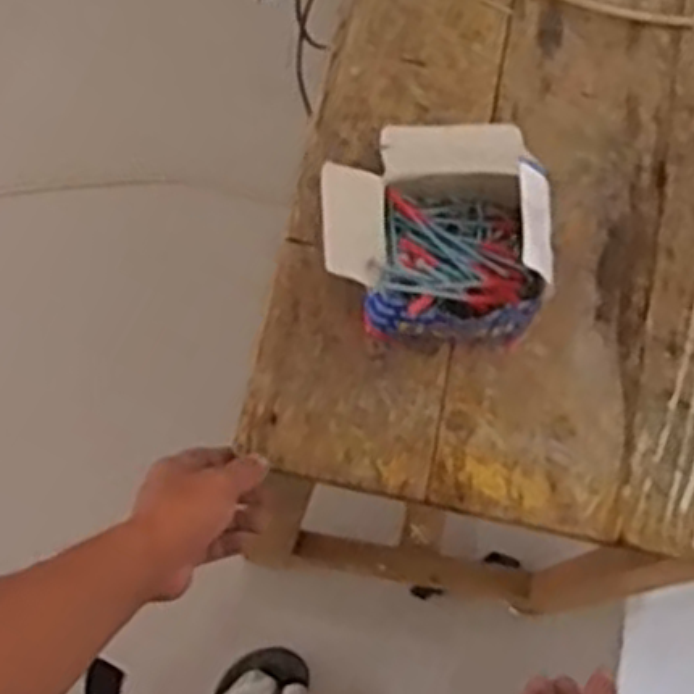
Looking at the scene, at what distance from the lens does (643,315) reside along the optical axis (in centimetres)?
83.7

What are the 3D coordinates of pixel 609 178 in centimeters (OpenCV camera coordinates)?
(21.4, -13.8, 87.0)

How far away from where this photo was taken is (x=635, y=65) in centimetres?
90.4

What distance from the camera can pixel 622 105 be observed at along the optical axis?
35.15 inches

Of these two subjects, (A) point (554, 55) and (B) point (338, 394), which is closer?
(B) point (338, 394)

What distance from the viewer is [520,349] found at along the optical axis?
0.818 meters

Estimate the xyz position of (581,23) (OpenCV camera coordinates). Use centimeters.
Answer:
(20.1, -27.7, 91.3)

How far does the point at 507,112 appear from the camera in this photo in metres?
0.880

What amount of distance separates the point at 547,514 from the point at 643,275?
211 millimetres

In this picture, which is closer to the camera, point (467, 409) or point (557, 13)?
point (467, 409)

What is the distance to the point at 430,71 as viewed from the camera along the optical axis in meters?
0.891

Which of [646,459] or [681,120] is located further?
[681,120]

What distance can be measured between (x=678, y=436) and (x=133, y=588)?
43.5cm

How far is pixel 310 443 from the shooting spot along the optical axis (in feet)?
2.545

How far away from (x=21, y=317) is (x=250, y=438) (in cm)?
77.3

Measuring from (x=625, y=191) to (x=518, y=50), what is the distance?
152 millimetres

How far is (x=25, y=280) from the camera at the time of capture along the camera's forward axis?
1.429 m

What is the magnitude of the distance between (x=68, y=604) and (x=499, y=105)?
54.5 cm

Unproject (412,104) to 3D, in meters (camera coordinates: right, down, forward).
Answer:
(0.054, -0.202, 0.881)

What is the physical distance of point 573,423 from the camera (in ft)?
2.644
